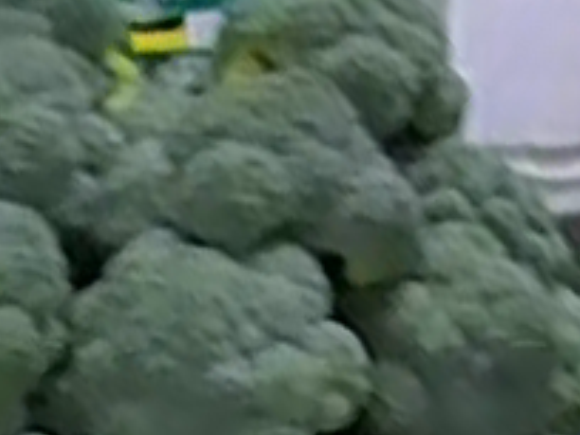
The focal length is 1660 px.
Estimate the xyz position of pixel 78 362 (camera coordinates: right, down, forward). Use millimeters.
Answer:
(-88, 60, 689)

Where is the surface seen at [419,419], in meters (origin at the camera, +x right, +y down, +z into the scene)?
(0.058, 0.090, 0.738)

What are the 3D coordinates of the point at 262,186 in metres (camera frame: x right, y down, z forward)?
(-0.012, -0.013, 0.720)

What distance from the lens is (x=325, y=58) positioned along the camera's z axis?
83.9 centimetres

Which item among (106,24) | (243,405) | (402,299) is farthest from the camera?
(106,24)

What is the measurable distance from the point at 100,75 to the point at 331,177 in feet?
0.600

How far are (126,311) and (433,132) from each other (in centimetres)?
25.2

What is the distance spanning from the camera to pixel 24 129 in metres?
0.761

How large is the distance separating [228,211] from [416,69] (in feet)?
0.574

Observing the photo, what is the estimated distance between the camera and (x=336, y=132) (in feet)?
2.452

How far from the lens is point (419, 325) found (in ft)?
2.415

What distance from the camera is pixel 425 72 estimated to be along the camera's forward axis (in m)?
0.847

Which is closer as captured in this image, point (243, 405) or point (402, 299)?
point (243, 405)

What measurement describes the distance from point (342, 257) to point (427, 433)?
0.088 m

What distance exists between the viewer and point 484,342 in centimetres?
72.6

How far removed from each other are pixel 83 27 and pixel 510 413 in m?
0.300

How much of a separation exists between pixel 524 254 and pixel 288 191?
186 millimetres

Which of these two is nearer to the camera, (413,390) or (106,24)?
(413,390)

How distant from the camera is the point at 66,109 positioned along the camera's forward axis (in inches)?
31.11

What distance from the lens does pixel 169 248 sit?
70.1 cm

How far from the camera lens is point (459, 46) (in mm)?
2845

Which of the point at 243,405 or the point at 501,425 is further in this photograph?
the point at 501,425

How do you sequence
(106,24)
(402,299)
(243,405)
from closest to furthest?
(243,405), (402,299), (106,24)
